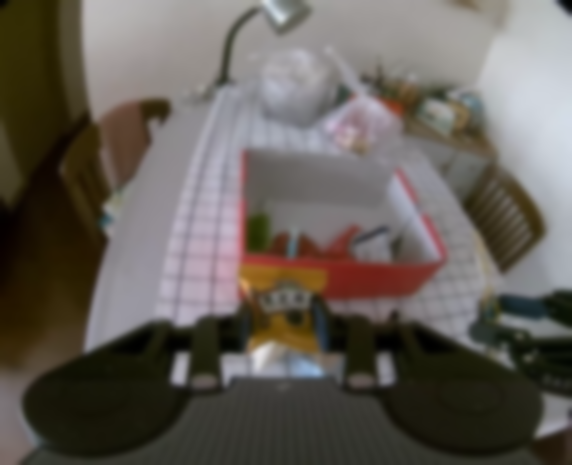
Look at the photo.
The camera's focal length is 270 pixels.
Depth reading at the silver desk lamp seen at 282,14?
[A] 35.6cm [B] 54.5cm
B
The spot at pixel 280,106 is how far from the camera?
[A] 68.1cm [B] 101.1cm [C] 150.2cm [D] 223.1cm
A
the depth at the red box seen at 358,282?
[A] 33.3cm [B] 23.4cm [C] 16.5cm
A
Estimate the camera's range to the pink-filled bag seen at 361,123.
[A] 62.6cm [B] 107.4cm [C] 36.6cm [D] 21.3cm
A
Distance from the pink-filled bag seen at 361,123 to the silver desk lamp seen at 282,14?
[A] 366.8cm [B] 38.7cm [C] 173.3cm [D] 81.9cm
B
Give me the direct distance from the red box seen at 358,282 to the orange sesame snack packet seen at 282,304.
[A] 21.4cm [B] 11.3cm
A
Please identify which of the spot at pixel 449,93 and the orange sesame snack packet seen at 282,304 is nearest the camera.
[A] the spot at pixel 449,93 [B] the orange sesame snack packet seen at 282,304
B
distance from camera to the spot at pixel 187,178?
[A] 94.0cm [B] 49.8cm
B
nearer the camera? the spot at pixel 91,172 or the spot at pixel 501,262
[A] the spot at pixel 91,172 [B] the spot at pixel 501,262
A
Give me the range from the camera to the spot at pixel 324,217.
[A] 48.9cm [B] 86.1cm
A
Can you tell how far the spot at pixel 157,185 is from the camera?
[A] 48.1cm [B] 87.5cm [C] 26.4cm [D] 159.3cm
A
